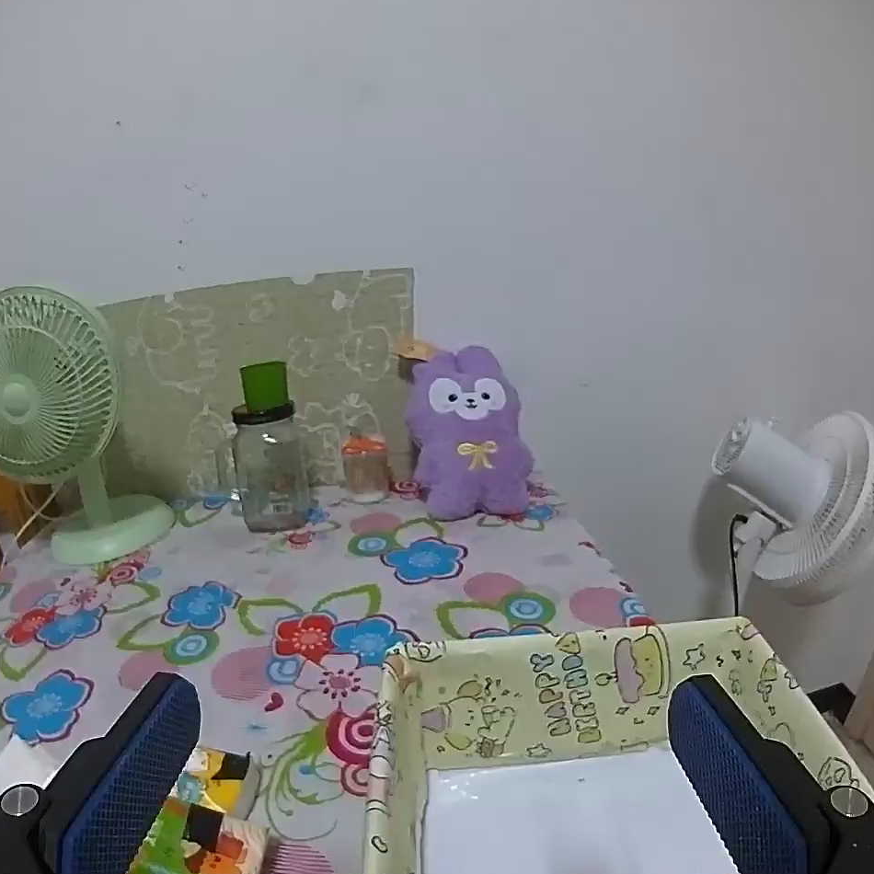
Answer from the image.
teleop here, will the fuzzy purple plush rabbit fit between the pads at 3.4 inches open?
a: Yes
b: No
b: No
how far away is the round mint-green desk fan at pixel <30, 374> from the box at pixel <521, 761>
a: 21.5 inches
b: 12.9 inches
a: 21.5 inches
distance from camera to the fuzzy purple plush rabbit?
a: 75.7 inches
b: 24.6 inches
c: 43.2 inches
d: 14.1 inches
b: 24.6 inches
